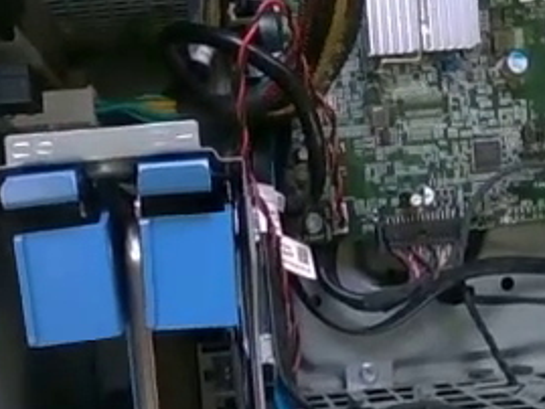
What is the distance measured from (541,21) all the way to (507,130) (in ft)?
0.151

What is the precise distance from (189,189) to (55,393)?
0.127 meters

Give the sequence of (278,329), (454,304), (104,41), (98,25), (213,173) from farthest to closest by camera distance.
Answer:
(454,304) > (104,41) > (98,25) > (278,329) > (213,173)

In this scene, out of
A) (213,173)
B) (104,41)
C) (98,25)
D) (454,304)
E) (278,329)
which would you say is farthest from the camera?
(454,304)

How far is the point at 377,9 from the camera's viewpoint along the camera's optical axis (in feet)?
1.072

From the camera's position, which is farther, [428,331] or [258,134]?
[428,331]

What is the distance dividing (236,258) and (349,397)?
14.9cm

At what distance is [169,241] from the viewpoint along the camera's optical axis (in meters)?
0.184

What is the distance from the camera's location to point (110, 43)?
30.5 cm

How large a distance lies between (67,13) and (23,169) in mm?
99

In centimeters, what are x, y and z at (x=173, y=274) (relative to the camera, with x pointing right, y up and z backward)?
(-2.3, -1.6, -18.3)

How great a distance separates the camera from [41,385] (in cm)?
25.3

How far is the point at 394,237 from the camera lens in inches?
12.86

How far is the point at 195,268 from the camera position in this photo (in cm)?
18.4

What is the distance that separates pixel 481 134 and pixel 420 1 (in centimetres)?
5.8

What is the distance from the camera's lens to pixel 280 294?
26.0 centimetres

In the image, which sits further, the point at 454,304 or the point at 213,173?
the point at 454,304

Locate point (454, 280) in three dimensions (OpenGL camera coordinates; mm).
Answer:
(71, -30, -320)

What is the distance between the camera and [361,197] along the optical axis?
0.328 metres

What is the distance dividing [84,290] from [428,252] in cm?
18.1

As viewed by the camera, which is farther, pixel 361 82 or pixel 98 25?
pixel 361 82

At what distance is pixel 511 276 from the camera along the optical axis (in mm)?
347

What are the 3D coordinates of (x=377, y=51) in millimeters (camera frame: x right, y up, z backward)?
(41, 59, -327)
